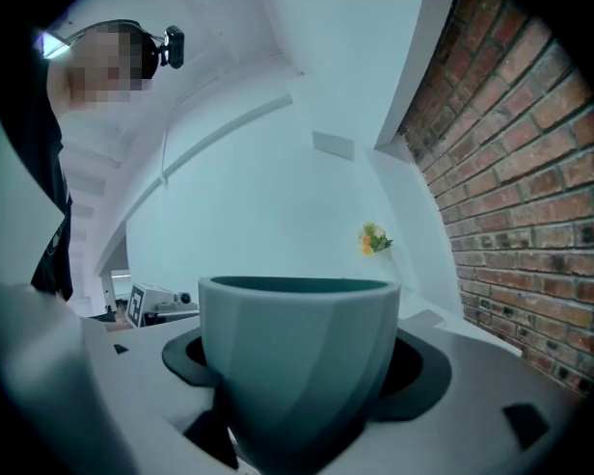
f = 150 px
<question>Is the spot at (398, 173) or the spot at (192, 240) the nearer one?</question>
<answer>spot at (398, 173)</answer>
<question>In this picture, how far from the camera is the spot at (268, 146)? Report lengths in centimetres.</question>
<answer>81.2</answer>
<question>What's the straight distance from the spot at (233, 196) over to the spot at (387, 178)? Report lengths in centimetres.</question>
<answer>81.6</answer>
